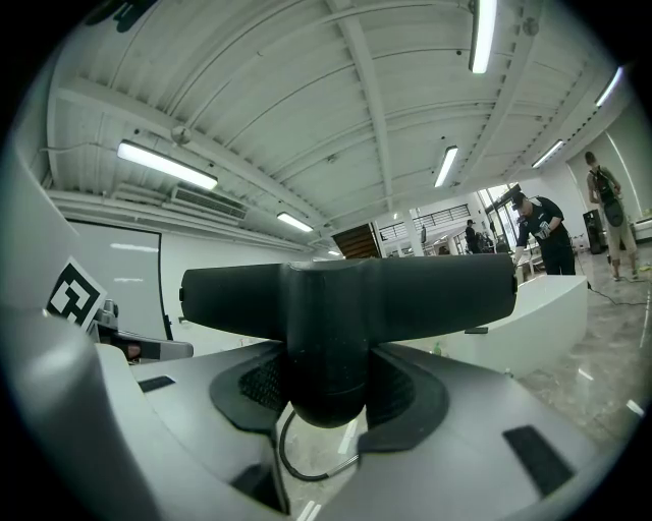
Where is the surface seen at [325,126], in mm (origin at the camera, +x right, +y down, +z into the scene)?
(-65, -1588, 1469)

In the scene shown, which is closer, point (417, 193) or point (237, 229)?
point (237, 229)

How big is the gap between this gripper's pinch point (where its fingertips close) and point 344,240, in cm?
508.1

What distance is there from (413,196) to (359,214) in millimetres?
1530

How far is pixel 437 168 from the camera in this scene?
2515mm

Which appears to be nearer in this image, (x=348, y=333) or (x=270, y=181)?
(x=348, y=333)

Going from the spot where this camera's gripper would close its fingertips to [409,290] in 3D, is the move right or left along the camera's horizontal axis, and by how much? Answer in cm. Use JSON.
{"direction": "right", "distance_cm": 5.5}

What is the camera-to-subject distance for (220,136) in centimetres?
119.3

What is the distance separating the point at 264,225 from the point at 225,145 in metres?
2.220

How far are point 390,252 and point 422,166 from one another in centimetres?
285.1

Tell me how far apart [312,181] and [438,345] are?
9.640 ft

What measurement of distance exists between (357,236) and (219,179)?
4.029 metres

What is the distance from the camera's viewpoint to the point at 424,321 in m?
0.084

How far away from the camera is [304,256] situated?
5.475 metres

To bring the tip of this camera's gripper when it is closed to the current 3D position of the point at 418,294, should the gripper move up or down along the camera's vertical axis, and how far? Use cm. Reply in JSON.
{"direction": "up", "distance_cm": 3.2}

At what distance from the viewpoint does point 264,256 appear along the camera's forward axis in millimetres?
3758

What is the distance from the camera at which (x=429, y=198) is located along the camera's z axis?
138.82 inches

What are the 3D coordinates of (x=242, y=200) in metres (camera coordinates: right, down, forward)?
(-1.480, -1.019, 2.287)

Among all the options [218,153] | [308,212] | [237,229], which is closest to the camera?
[218,153]

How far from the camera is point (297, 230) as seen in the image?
4.197 meters

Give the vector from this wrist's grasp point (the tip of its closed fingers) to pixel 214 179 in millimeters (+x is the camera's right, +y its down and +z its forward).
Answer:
(-1344, -1004, 1303)

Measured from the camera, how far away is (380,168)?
7.931 feet

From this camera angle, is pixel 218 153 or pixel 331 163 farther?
pixel 331 163

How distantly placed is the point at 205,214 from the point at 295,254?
3220mm

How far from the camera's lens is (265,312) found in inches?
3.76

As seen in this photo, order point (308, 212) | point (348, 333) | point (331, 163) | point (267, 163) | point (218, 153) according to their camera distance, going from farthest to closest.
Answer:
point (308, 212), point (331, 163), point (267, 163), point (218, 153), point (348, 333)

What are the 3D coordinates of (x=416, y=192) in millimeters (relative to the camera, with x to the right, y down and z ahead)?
(2149, -1738, 3418)
